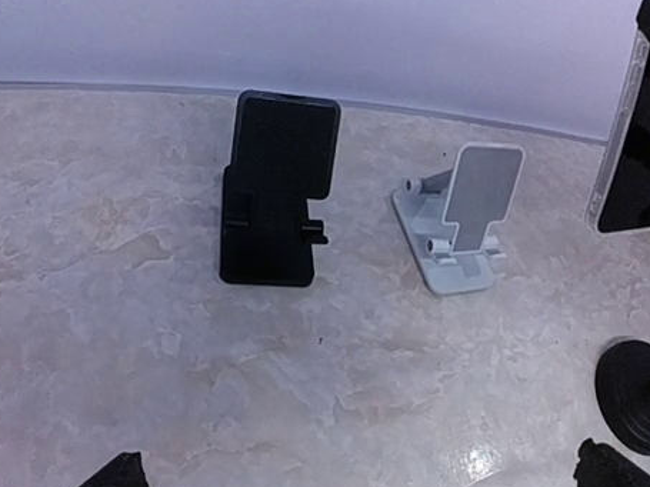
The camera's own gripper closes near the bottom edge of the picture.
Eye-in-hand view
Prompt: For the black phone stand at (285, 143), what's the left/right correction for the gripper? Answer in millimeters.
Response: Around 47 millimeters left.

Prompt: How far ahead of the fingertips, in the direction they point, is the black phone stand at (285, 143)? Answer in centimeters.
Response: Something like 25.3 centimeters.

